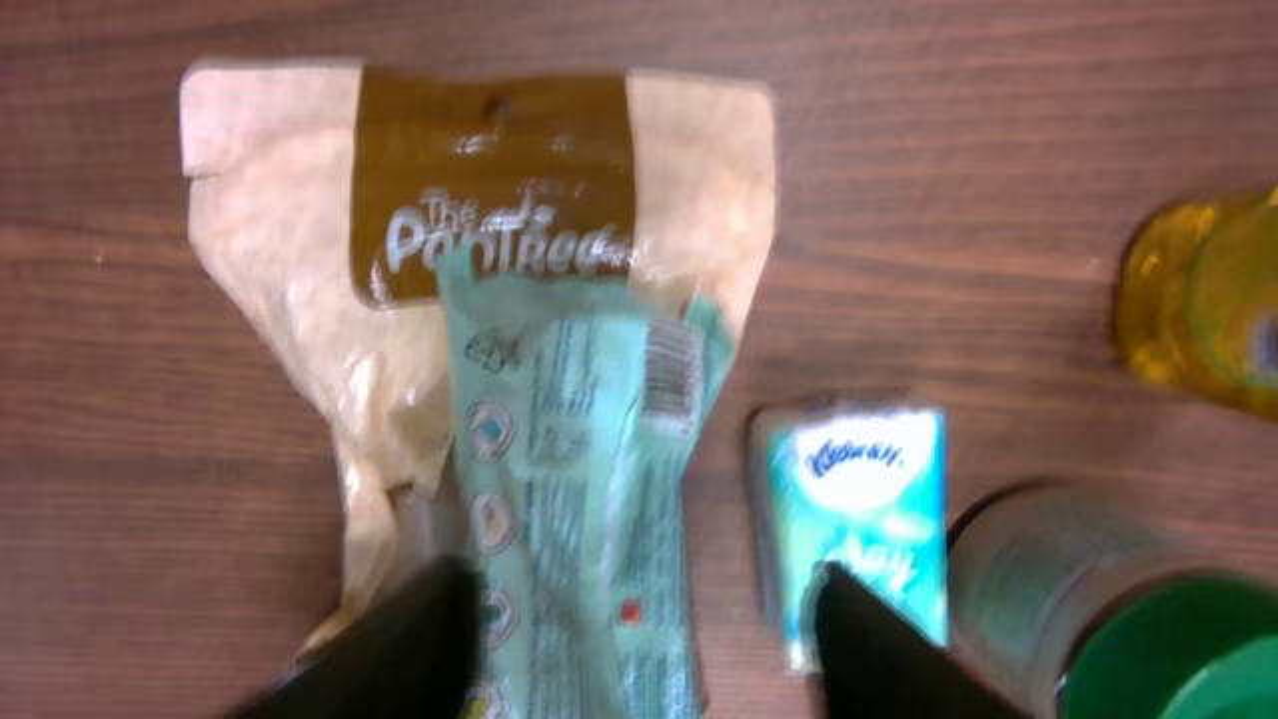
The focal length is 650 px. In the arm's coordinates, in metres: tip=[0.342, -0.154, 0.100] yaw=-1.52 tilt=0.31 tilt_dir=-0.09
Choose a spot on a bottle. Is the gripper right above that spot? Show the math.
Bottle: pixel (1195, 306)
Where the gripper would land: (625, 468)
Offset right in the picture ≈ 0.155 m
Offset up in the picture ≈ 0.038 m
Picture right, in the arm's axes = (cos(yaw), sin(yaw)) = (cos(-1.52), sin(-1.52)) = (0.051, -0.999)
Picture up, in the arm's axes = (-sin(yaw), cos(yaw)) = (0.999, 0.051)
Move = offset right × picture right + offset up × picture up = 0.155 × (0.051, -0.999) + 0.038 × (0.999, 0.051) = (0.046, -0.153) m
New position = tip + move = (0.342, -0.154) + (0.046, -0.153) = (0.388, -0.307) m
Length of the move = √(0.046² + (-0.153)²) = 0.160 m
Lined up (within 0.02 m)? 0.160 ≥ 0.02, so no
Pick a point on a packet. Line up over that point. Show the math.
Packet: pixel (845, 456)
Where the gripper would land: (625, 468)
Offset right in the picture ≈ 0.061 m
Offset up in the picture ≈ -0.004 m
Picture right, in the arm's axes = (cos(yaw), sin(yaw)) = (cos(-1.52), sin(-1.52)) = (0.051, -0.999)
Picture up, in the arm's axes = (-sin(yaw), cos(yaw)) = (0.999, 0.051)
Move = offset right × picture right + offset up × picture up = 0.061 × (0.051, -0.999) + (-0.004) × (0.999, 0.051) = (-0.001, -0.061) m
New position = tip + move = (0.342, -0.154) + (-0.001, -0.061) = (0.341, -0.215) m
Length of the move = √((-0.001)² + (-0.061)²) = 0.061 m
Already lined up (within 0.02 m)? 0.061 ≥ 0.02, so no
